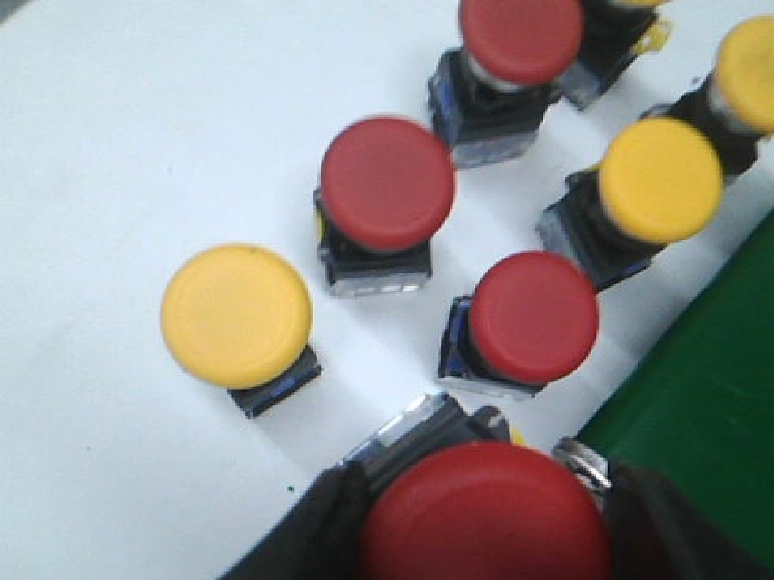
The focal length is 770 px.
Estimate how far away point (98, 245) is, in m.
0.27
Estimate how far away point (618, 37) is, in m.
0.28
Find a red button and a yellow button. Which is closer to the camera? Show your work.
Red button: pixel (485, 576), depth ≈ 11.1 cm
Yellow button: pixel (236, 308), depth ≈ 20.4 cm
Compare the depths: 11.1 < 20.4
Closer: red button
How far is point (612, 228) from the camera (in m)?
0.25
